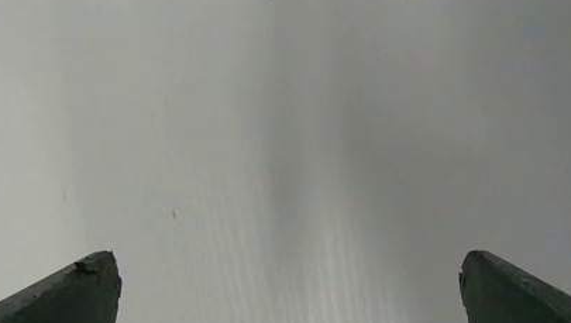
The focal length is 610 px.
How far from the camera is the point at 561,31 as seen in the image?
0.735 ft

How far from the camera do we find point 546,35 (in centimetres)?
22.6

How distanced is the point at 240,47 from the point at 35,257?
15.5 cm

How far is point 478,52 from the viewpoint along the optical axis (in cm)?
23.5

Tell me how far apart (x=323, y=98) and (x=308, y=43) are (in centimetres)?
2.4

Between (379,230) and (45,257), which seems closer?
(379,230)

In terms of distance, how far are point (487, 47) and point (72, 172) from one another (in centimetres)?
20.3

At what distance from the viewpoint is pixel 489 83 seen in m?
0.233

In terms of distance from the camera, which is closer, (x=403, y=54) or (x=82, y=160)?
(x=403, y=54)

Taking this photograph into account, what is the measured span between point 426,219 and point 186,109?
0.119 metres

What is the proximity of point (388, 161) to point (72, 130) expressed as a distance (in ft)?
0.524

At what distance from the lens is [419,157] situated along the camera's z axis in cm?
24.3

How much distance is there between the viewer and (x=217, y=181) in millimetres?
276

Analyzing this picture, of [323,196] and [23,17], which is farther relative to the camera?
[23,17]

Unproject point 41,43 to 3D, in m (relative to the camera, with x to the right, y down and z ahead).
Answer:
(-0.123, -0.060, 0.312)

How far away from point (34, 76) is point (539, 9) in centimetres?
23.9

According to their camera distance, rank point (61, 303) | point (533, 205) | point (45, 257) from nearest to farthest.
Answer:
point (61, 303), point (533, 205), point (45, 257)

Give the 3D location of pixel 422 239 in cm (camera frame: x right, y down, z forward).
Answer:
(5.5, 3.1, 24.3)

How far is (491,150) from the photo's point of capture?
23.3 centimetres

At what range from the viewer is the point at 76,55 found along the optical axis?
0.304 meters

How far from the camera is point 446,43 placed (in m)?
0.239

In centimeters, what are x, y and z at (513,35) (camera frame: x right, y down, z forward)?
(8.6, -4.7, 23.0)

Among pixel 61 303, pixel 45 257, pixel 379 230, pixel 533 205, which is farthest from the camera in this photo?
pixel 45 257
